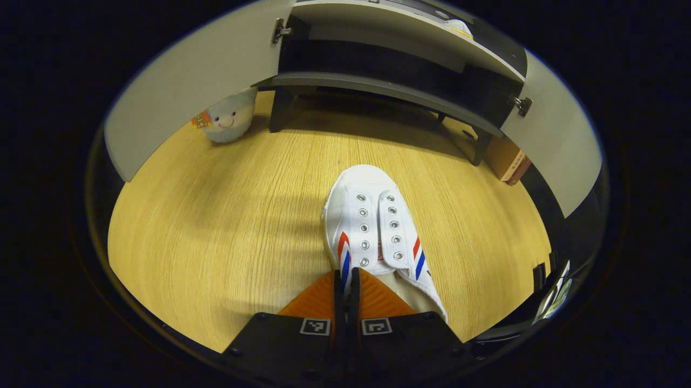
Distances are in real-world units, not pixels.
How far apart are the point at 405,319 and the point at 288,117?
0.462 m

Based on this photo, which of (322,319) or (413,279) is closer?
(322,319)

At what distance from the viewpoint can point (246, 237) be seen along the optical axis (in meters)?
0.183

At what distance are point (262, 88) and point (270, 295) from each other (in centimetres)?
76.8

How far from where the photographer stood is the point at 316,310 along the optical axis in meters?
0.080

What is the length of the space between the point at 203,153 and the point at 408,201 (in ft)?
1.361

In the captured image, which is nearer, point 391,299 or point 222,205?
point 391,299

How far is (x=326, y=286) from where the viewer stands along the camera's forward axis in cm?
11.3

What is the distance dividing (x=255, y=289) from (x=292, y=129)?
343 millimetres

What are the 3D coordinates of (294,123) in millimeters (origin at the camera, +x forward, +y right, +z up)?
(354, -119, 192)

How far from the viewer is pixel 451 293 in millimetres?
170

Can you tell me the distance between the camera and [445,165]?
0.349 meters

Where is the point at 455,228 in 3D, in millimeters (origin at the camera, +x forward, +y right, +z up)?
(242, 181, -61)

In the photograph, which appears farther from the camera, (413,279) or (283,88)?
(283,88)

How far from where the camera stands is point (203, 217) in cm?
18.5

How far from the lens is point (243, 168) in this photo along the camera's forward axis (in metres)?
0.250

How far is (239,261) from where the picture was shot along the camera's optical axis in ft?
0.534

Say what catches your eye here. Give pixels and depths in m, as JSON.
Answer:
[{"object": "floor", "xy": [216, 226], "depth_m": 0.182}, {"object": "white canvas shoe", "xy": [378, 226], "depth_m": 0.175}]
